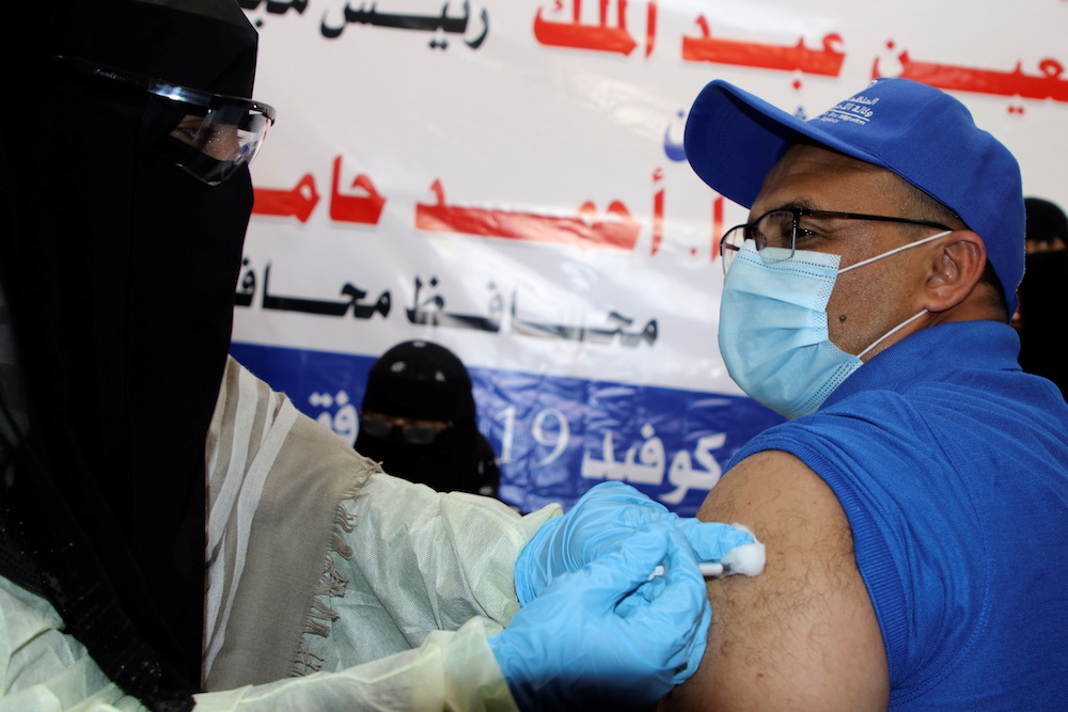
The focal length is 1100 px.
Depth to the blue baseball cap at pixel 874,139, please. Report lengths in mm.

approximately 726 millimeters

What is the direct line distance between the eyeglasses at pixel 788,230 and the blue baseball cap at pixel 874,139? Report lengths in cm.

approximately 8.9 centimeters

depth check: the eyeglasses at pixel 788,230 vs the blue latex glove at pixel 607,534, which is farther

the eyeglasses

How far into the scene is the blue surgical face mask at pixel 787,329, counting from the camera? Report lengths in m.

approximately 0.778 meters

